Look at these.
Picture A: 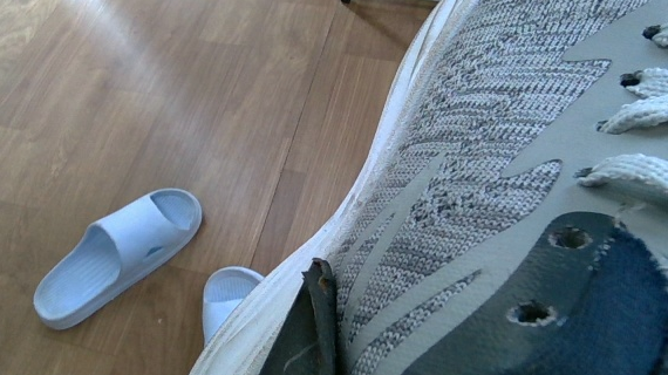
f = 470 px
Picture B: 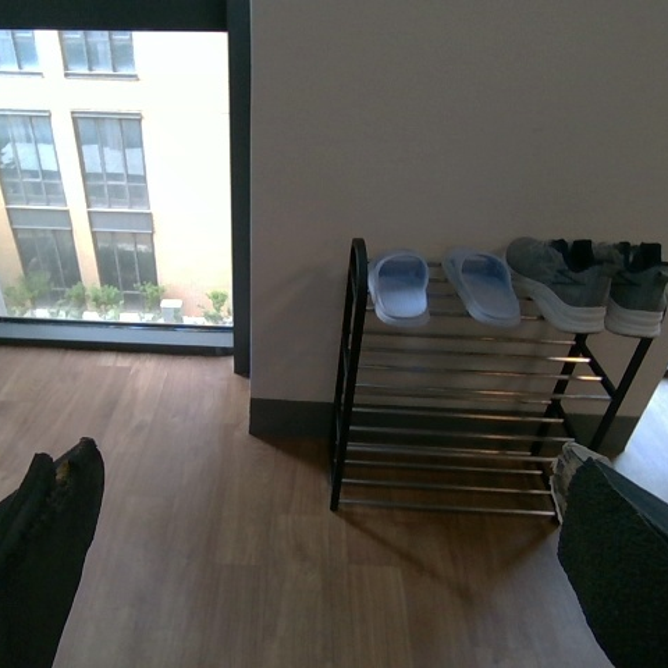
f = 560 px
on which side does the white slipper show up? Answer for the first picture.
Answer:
left
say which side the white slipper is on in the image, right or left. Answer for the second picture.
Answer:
right
